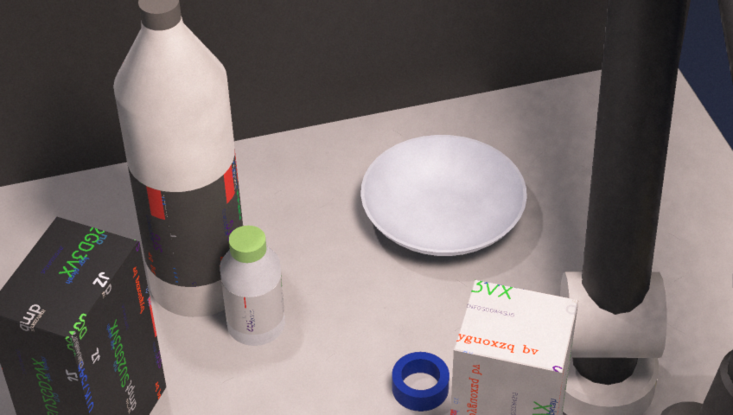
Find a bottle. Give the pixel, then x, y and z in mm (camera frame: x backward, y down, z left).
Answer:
[179,159], at (-1122, -37, 146)

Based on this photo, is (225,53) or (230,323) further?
(225,53)

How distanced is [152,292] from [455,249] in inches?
10.76

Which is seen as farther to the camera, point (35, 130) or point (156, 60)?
point (35, 130)

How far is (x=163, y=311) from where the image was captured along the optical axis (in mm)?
1263

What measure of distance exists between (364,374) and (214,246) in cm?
16.5

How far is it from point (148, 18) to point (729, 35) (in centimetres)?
47.3

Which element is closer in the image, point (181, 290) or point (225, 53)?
point (181, 290)

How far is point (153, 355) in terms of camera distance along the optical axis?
1.160 metres

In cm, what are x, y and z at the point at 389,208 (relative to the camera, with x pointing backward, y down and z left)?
(-133.5, 0.1, -2.1)

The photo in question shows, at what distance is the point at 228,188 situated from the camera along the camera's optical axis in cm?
117.7

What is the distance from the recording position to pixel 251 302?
1194 millimetres

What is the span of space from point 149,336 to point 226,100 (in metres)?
0.197

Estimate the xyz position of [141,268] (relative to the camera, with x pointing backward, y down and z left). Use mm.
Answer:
(-1092, 46, 171)

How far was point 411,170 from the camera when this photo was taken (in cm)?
136.3

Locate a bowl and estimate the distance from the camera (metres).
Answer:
(443,194), 1.353 metres

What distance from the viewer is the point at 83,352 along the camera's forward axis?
1036 millimetres

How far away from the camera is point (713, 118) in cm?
234.1

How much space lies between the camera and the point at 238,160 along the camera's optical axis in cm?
139.5
